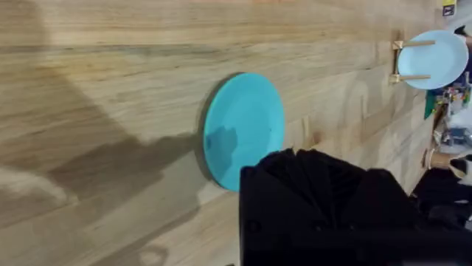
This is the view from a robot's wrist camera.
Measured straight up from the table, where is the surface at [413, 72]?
Its height is 3.9 cm.
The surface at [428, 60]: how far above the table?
Its height is 6.2 cm.
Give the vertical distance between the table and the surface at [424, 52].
Its height is 5.4 cm.
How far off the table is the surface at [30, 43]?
Its height is 0.0 cm.
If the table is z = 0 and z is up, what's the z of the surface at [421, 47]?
Its height is 4.7 cm.
